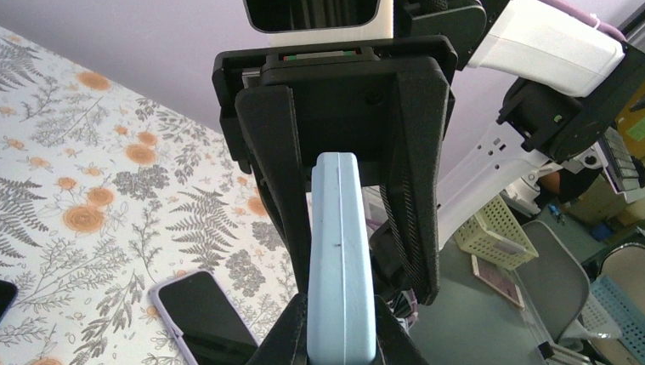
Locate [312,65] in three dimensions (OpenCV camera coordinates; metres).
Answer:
(-0.004, -0.045, 0.142)

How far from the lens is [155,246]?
0.460 metres

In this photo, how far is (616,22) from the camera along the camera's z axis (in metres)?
0.642

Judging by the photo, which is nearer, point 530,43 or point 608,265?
point 530,43

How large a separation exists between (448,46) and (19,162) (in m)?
0.504

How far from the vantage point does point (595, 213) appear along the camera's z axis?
5012mm

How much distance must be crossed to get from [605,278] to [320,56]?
172.9 centimetres

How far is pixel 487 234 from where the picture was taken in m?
0.850

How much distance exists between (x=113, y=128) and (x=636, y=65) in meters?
0.645

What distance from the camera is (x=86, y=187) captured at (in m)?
0.465

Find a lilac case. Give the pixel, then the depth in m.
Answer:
(156, 299), 0.406 m

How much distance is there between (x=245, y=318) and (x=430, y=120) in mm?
404

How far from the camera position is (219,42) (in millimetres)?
661

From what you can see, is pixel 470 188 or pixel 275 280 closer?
pixel 470 188

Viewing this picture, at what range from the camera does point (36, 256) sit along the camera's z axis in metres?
0.379

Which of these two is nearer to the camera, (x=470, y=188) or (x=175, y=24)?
(x=470, y=188)

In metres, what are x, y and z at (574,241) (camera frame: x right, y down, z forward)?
(3.110, 0.725, 4.428)

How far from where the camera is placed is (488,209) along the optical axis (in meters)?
1.077
